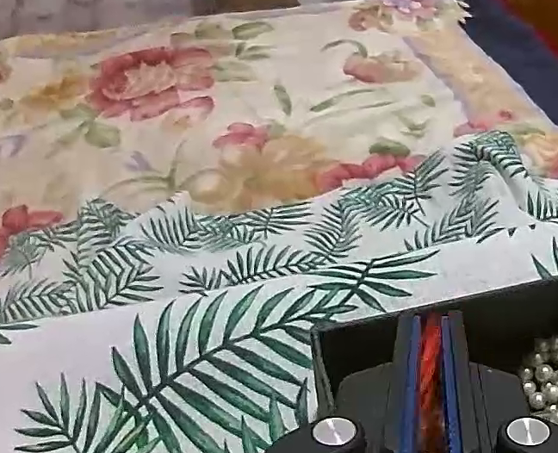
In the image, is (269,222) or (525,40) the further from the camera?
(525,40)

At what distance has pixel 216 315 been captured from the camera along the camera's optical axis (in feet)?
0.821

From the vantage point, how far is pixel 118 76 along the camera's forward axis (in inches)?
41.05

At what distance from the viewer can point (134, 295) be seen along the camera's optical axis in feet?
1.772

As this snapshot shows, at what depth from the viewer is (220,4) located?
1668mm

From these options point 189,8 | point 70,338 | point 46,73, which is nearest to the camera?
point 70,338

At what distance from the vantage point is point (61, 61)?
3.591 feet

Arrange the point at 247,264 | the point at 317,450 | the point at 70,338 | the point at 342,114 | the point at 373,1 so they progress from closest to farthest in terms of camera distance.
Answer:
the point at 317,450 < the point at 70,338 < the point at 247,264 < the point at 342,114 < the point at 373,1

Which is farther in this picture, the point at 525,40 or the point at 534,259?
the point at 525,40

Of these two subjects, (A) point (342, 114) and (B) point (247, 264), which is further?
(A) point (342, 114)

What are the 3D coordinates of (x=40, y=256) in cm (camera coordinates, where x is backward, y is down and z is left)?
(-65.1, 4.1, 32.0)

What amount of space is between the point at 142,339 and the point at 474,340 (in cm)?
14.9

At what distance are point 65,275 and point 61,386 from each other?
1.364 ft

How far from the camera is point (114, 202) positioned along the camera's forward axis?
74.3cm

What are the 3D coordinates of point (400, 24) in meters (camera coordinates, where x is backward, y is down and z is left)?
(-1.162, -0.476, -0.271)

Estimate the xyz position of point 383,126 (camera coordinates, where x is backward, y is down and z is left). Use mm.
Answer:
(-856, -166, -171)

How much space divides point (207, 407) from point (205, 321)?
0.044m

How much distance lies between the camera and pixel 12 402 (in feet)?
0.732

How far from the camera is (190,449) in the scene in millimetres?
205

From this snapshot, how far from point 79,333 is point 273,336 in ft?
0.321

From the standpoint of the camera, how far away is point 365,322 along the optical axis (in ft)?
0.582

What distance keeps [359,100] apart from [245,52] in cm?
30.5

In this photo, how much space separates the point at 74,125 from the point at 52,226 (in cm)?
27.9
